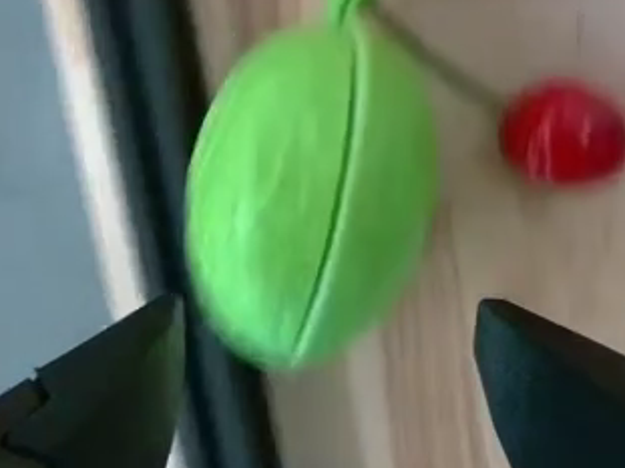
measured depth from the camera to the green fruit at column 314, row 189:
12 centimeters
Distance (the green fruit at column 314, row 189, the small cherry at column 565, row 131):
5 centimeters
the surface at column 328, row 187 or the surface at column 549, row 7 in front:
the surface at column 328, row 187
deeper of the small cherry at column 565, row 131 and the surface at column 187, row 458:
the surface at column 187, row 458
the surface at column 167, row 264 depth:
16 centimeters
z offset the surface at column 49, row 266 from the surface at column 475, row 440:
3 centimeters
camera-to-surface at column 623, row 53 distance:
14 centimeters
